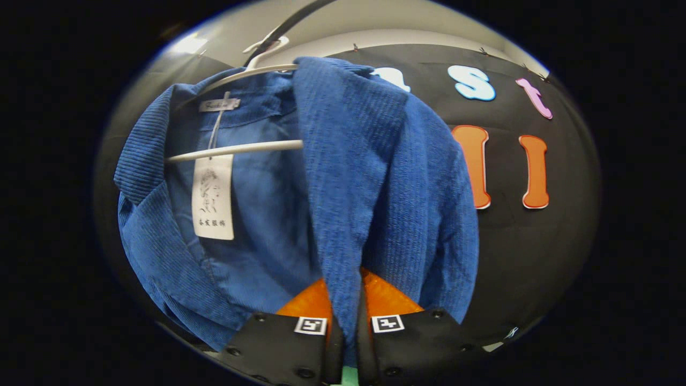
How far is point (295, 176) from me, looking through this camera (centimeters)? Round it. 15 cm
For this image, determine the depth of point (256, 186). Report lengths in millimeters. 138 mm
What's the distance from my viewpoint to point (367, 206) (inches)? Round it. 4 in
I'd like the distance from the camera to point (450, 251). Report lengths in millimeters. 112 mm
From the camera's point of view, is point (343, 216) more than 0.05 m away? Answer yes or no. yes
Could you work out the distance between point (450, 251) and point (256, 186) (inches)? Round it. 7 in
